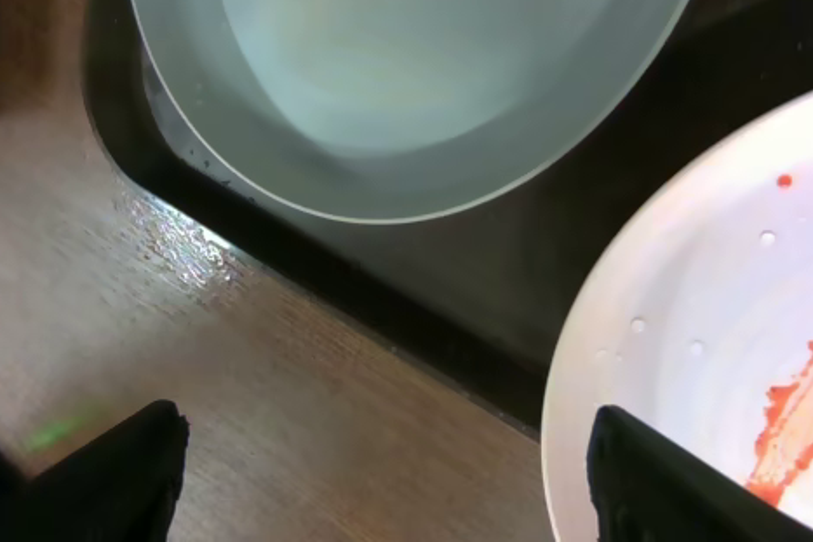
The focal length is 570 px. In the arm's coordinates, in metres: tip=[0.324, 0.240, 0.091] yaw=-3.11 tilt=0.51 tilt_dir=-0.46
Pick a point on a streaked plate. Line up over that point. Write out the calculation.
Streaked plate: at (806, 316)
Spot straight below the gripper: (521, 282)
Offset right in the picture ≈ 0.073 m
Offset up in the picture ≈ 0.005 m (measured in the arm's xy plane; from this camera angle, the point appears below the landing spot)
Picture right, in the arm's axes = (cos(yaw), sin(yaw)) = (cos(-3.11), sin(-3.11)) = (-1.000, -0.032)
Picture up, in the arm's axes = (-sin(yaw), cos(yaw)) = (0.032, -1.000)
Move = offset right × picture right + offset up × picture up = 0.073 × (-1.000, -0.032) + 0.005 × (0.032, -1.000) = (-0.073, -0.007) m
Goal = tip + move = (0.324, 0.240) + (-0.073, -0.007) = (0.251, 0.233) m
Length of the move = √((-0.073)² + (-0.007)²) = 0.073 m
Lined up to begin with (within 0.02 m)? 0.073 ≥ 0.02, so no
